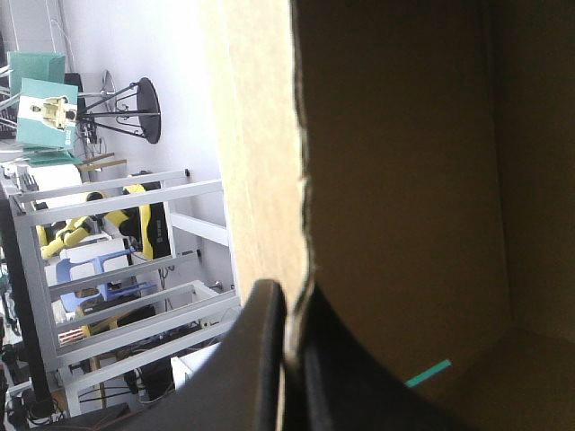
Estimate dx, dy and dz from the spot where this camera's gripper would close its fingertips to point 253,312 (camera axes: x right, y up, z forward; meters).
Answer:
(-0.008, 0.006, -0.025)

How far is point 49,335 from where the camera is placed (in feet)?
5.770

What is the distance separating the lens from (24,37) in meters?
4.743

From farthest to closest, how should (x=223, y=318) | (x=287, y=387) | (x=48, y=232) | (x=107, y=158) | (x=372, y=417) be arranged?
(x=107, y=158) → (x=48, y=232) → (x=223, y=318) → (x=287, y=387) → (x=372, y=417)

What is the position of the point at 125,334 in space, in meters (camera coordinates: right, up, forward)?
(-0.701, -0.625, 1.981)

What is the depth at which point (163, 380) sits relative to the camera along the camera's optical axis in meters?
2.153

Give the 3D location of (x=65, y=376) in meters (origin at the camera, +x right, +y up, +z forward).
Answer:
(-0.918, -0.771, 1.885)

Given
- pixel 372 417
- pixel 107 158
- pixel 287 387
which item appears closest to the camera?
pixel 372 417

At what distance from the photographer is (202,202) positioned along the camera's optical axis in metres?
2.803

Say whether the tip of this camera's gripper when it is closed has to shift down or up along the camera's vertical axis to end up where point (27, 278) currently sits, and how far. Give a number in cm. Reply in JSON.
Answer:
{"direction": "down", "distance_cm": 28.6}

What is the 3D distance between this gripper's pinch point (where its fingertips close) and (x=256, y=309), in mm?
25

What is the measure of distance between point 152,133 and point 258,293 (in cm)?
357.9

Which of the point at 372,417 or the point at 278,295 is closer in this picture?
the point at 372,417

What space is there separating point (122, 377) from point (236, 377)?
98.17 inches

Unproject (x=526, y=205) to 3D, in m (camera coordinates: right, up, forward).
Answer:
(0.128, -0.006, 0.237)

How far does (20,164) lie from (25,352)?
7.119 feet

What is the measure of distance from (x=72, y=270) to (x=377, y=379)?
4.142 m

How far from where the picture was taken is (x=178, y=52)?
9.408 ft

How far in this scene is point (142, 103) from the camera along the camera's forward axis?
3.550 metres

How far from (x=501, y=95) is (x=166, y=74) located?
309.2 cm

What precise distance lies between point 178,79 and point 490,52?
2.904 meters

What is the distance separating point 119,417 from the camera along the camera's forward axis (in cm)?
165.7

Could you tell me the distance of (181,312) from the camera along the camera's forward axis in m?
2.154

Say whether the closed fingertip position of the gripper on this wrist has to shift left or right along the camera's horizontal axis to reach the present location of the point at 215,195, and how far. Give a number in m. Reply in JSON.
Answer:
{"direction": "left", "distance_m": 0.406}

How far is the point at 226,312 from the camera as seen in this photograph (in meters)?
2.369

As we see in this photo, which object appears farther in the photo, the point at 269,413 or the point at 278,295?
the point at 278,295
